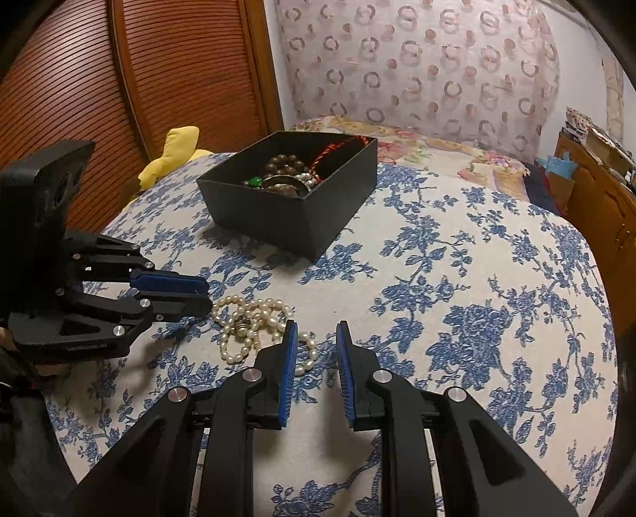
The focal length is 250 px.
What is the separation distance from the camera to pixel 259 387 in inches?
2.85

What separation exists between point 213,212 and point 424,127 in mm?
2016

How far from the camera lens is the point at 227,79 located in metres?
0.87

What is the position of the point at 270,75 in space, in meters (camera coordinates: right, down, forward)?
(-0.412, -1.713, 1.647)

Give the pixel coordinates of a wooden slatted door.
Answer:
(119,80)

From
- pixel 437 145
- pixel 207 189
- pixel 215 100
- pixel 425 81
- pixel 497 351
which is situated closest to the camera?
pixel 497 351

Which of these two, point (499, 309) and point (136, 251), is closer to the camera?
point (499, 309)

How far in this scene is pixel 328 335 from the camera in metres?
0.14

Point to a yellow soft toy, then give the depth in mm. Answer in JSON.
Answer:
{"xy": [175, 151], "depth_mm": 562}

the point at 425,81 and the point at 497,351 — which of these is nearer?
the point at 497,351

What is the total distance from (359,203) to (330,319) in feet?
0.40

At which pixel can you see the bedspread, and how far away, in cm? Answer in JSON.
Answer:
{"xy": [457, 298], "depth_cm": 14.8}

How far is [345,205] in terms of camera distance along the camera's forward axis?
0.20m

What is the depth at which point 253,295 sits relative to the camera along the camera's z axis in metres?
0.17

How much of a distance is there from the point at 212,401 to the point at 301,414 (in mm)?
65

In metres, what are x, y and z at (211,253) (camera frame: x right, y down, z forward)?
(-0.098, -0.014, 0.212)

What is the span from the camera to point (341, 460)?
0.10 meters

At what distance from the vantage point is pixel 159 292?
135 millimetres

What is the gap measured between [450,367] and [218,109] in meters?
1.24

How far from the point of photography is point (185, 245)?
0.23m
